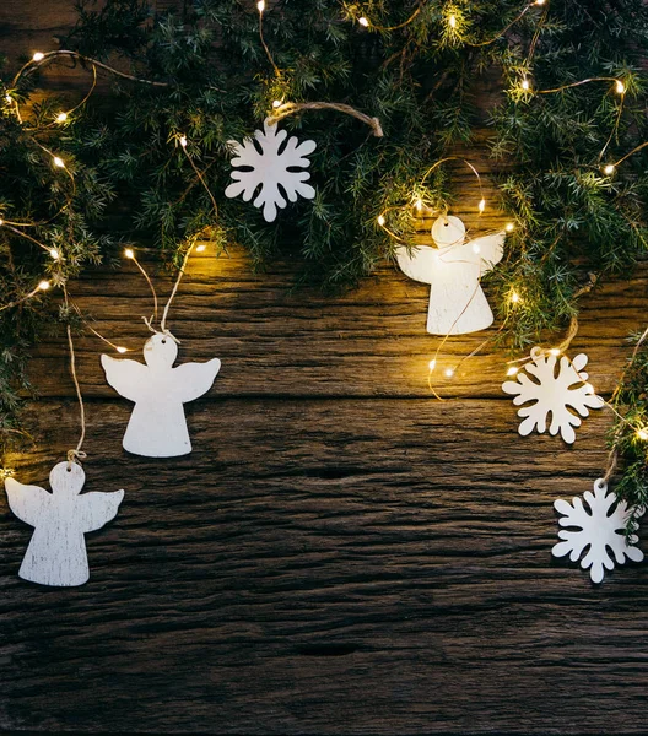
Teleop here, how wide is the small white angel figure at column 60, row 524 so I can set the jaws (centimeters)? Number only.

7.5

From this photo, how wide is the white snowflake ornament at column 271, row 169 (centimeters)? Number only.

5.4

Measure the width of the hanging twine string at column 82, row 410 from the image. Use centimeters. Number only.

0.2

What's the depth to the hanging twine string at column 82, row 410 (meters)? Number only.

0.747

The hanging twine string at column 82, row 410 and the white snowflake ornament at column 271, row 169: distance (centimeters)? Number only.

18.9

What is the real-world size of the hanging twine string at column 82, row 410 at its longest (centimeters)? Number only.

10.7

